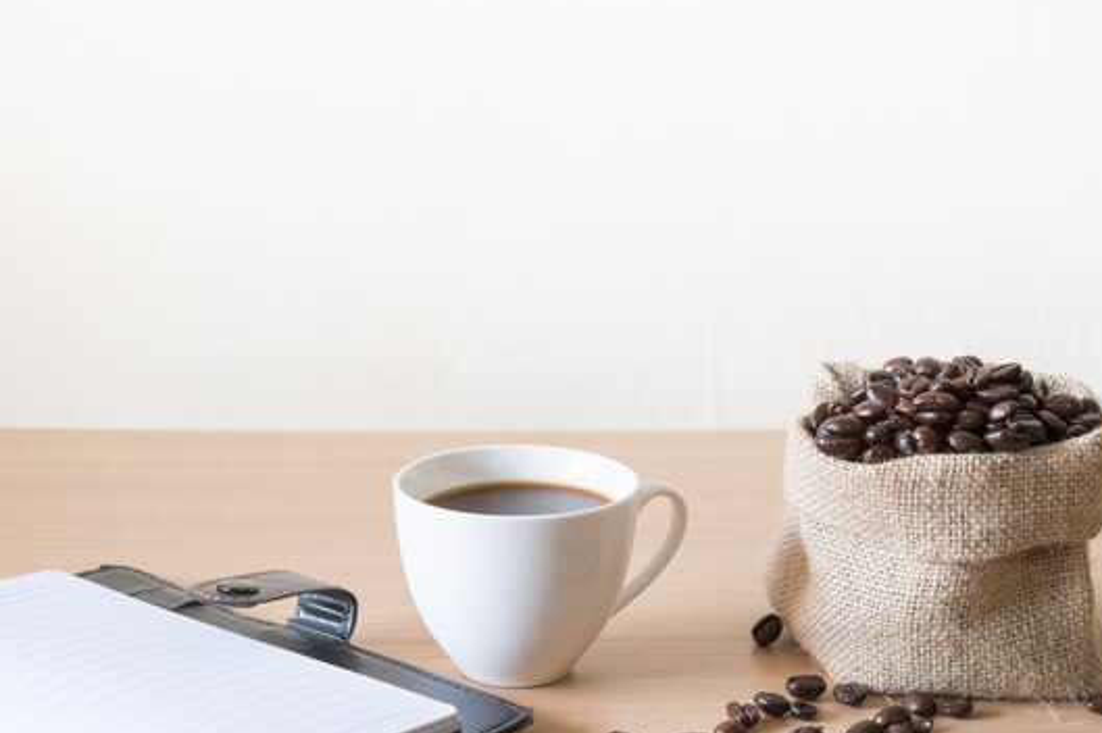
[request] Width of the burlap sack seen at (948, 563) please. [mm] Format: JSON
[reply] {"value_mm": 106}
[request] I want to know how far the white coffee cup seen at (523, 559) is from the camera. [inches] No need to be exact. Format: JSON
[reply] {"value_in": 35}
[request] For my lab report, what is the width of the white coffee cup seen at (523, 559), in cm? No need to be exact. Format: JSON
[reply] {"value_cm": 8}
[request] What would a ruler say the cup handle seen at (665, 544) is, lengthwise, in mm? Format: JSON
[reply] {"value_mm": 48}
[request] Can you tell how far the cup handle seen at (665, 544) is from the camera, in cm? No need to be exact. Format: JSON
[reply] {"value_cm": 94}
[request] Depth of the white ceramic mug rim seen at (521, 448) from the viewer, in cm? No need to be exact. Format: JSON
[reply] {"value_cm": 95}
